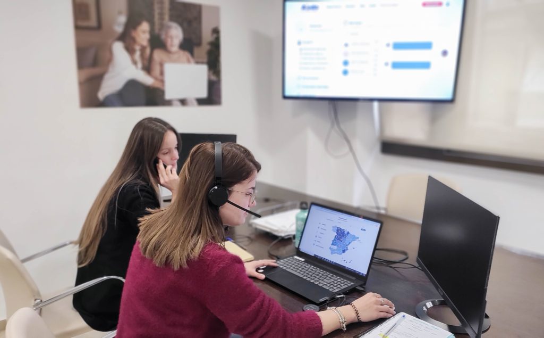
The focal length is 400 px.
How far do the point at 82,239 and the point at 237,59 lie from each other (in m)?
2.00

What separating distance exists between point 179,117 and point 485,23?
7.24 ft

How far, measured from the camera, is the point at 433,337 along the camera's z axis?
43.0 inches

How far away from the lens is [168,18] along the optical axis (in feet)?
9.18

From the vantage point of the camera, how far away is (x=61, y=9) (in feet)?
7.81

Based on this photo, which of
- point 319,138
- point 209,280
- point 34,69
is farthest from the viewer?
point 319,138

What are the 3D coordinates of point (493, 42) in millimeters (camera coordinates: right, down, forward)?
(1458, -831, 2650)

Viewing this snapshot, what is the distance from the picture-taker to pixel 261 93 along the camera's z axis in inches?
137

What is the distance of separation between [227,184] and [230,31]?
2.35 metres

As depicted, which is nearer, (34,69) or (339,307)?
(339,307)

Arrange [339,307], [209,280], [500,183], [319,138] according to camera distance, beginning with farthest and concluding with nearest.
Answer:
[319,138], [500,183], [339,307], [209,280]

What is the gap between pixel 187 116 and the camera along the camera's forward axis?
3033 millimetres

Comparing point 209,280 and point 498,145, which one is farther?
point 498,145

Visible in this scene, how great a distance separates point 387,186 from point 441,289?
231cm

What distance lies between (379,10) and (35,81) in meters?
2.25

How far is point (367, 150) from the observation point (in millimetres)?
3412

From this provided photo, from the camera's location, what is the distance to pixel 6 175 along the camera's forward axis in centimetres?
233

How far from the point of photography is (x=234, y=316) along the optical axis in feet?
3.36

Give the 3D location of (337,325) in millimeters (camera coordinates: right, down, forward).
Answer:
(185, 441, 1139)

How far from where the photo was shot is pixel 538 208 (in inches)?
103

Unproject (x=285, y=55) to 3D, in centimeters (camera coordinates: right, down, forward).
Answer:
(10, -88, 313)

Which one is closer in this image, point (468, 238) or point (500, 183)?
point (468, 238)

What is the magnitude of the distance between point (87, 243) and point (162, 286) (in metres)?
0.83
